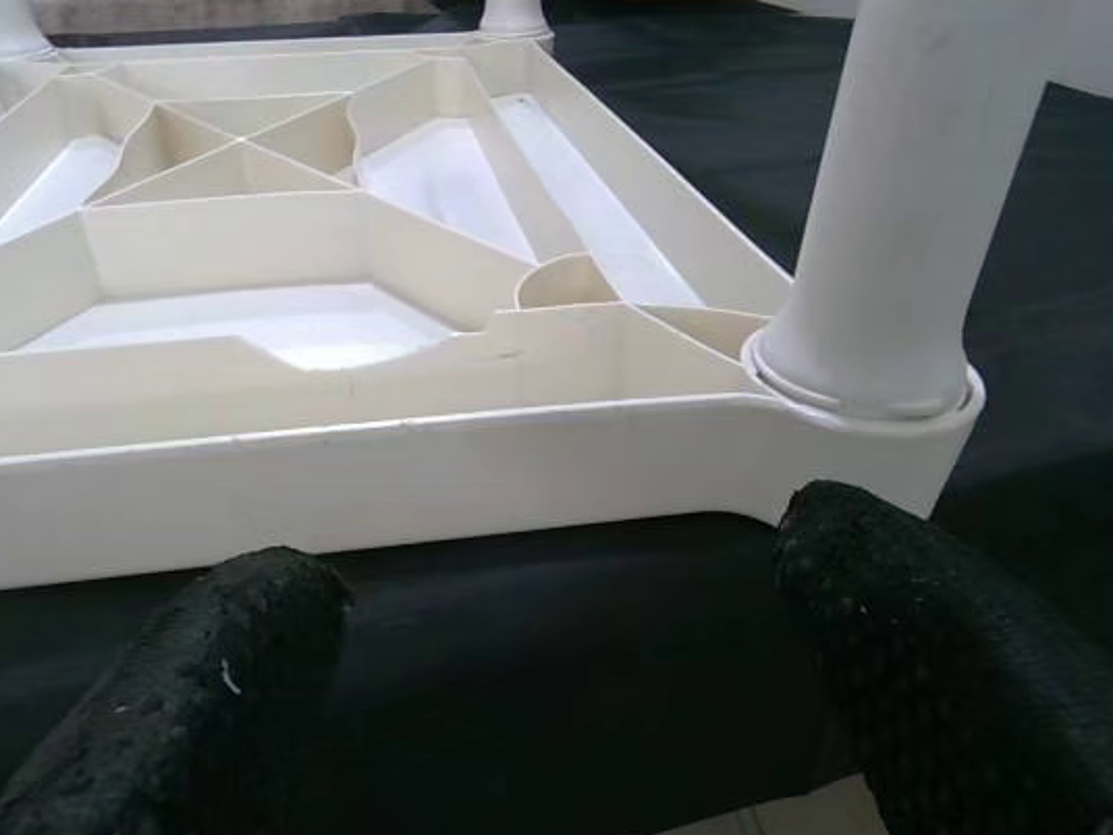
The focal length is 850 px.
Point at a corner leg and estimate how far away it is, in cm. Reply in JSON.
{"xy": [902, 227], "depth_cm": 15.2}
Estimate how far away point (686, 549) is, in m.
0.189
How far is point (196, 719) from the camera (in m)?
0.064
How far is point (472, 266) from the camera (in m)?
0.265
